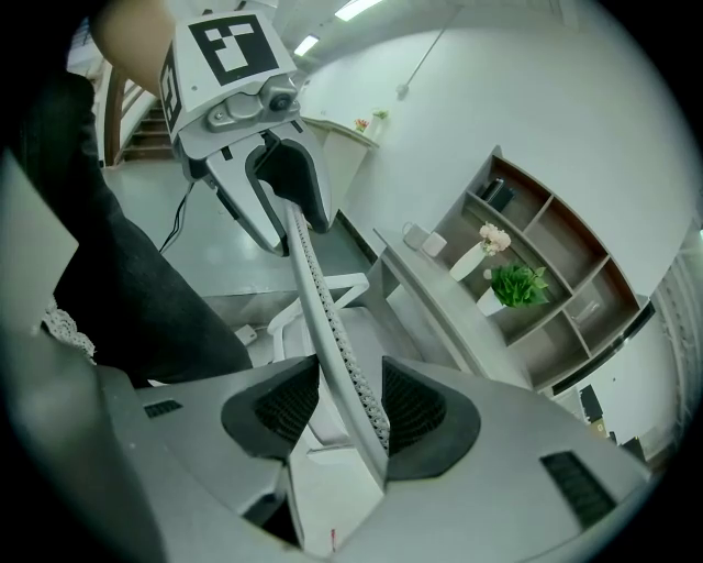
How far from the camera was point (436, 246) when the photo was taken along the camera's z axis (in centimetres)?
70.3

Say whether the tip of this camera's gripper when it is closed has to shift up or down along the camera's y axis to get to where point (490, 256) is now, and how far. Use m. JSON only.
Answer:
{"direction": "up", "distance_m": 0.159}

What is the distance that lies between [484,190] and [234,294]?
3.982 feet

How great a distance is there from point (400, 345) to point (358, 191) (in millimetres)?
1270

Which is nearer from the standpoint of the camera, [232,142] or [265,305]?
[232,142]

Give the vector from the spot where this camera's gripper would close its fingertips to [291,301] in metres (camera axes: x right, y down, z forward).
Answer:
(-0.318, 0.072, 0.747)

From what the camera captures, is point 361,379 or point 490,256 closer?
point 361,379

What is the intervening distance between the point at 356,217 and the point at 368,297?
81.2 cm

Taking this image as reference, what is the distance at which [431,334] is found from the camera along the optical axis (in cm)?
88.2

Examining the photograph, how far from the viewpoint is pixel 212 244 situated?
2.456 feet

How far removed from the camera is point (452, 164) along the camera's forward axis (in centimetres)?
74.8

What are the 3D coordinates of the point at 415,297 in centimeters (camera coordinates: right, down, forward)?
(22.3, 6.6, 55.6)

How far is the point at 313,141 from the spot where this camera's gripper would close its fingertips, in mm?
193

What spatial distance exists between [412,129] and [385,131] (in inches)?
11.07

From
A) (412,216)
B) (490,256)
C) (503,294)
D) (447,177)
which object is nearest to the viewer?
(503,294)

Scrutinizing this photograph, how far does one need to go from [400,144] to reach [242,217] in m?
1.35

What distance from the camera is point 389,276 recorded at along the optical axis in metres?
0.87

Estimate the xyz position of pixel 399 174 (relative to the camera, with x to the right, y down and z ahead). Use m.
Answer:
(0.333, -0.737, 1.034)

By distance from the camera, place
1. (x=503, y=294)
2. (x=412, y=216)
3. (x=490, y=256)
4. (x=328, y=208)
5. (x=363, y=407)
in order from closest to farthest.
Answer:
(x=363, y=407) → (x=328, y=208) → (x=503, y=294) → (x=490, y=256) → (x=412, y=216)

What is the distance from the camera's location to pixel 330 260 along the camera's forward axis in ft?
3.64

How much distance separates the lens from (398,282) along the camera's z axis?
1002mm

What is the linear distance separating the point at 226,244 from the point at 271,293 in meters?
0.42

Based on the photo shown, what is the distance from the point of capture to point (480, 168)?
538 mm

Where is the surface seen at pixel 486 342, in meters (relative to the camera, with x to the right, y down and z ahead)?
(0.454, 0.217, 0.450)

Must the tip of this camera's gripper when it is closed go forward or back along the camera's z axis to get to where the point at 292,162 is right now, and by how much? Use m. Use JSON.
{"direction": "forward", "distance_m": 0.035}

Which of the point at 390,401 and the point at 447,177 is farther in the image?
the point at 447,177

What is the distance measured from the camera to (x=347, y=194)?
4.865ft
